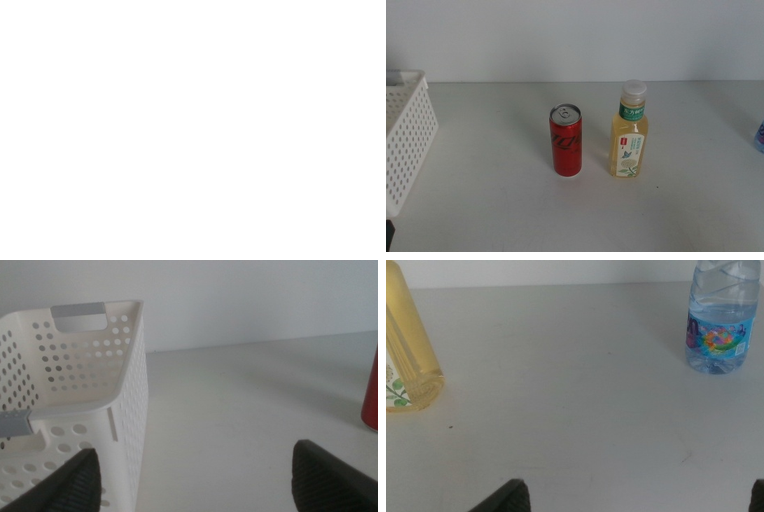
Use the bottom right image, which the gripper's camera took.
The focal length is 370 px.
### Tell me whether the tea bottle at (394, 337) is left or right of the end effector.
Left

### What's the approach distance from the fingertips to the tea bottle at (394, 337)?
218 millimetres

